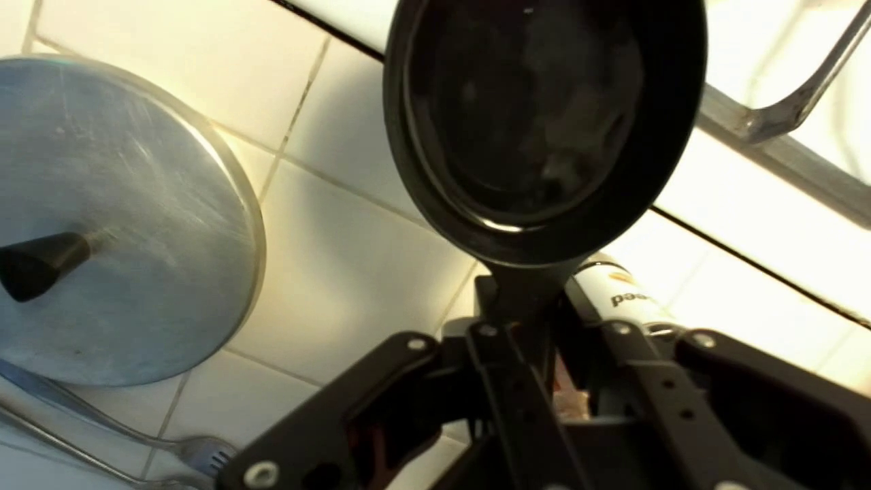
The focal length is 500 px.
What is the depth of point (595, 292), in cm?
22.7
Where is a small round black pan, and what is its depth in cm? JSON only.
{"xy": [545, 122], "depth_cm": 16.5}
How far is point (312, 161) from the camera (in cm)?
24.0
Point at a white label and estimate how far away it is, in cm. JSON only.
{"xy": [619, 295], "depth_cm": 21.6}
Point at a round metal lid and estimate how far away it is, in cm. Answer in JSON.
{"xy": [157, 204], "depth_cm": 21.6}
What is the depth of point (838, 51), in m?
0.228
